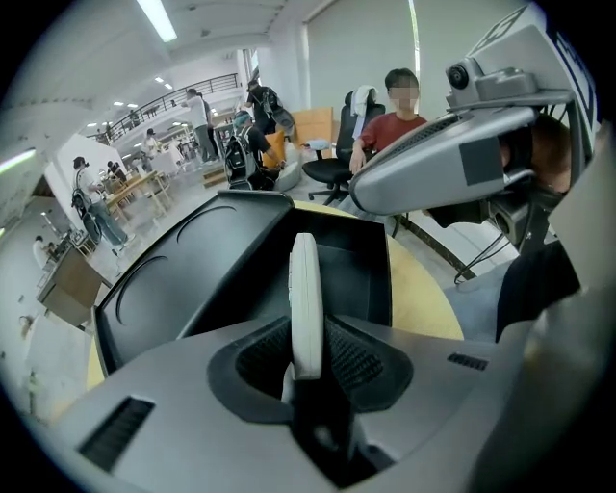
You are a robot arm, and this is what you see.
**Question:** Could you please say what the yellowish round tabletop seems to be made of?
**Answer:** It looks like wood.

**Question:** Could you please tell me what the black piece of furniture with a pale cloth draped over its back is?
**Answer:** It is an office chair.

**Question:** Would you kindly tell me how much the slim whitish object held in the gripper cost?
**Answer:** I can't tell from the photo.

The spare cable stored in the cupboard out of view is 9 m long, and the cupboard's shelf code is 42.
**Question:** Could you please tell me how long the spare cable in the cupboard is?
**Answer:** The spare cable is 9 m long.

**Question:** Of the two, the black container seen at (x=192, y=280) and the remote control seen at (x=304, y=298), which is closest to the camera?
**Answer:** the remote control

